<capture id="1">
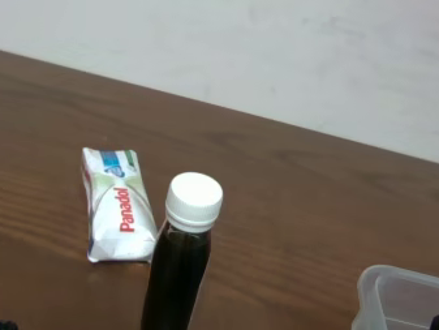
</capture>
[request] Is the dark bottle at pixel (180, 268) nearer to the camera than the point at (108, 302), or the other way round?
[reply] The dark bottle at pixel (180, 268).
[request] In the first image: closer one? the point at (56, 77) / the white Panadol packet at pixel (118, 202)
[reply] The white Panadol packet at pixel (118, 202).
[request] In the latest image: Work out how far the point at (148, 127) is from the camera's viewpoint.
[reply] About 51.3 cm.
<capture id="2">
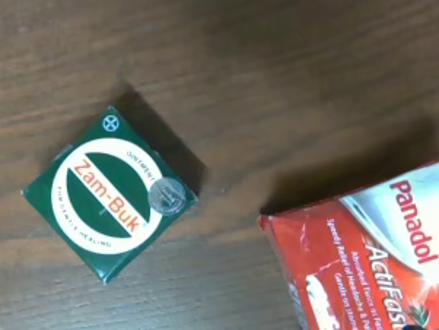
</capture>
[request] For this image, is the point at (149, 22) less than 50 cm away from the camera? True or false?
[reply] True.
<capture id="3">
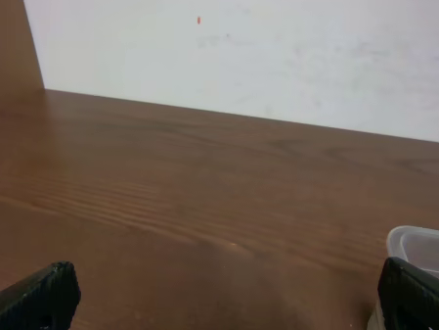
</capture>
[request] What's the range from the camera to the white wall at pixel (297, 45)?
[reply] About 52.9 cm.
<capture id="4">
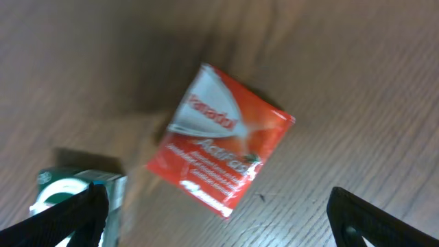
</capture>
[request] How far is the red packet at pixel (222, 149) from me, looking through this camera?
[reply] About 14.8 cm.
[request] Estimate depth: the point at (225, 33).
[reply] About 18.4 cm.
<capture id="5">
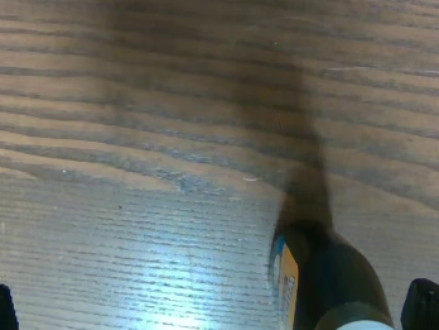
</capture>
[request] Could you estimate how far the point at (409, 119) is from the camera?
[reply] About 21.4 cm.
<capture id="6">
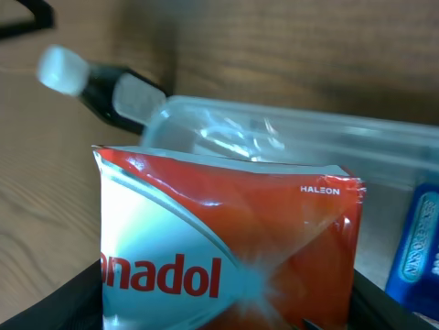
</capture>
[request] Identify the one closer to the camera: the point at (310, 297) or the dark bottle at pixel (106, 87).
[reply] The point at (310, 297).
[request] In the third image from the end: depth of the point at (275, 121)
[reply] About 14.7 cm.
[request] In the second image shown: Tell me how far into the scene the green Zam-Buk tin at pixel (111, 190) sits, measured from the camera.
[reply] About 22.4 cm.
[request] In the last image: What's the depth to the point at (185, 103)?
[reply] About 15.7 cm.
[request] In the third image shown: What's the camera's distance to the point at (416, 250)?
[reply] About 21.0 cm.
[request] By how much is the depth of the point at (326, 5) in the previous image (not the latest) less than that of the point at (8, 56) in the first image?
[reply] 39.1 cm.
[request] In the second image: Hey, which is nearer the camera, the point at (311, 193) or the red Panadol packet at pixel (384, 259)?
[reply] The red Panadol packet at pixel (384, 259).
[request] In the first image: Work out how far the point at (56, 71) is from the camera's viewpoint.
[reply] About 59.5 cm.
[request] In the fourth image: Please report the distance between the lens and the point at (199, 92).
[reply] About 15.4 cm.
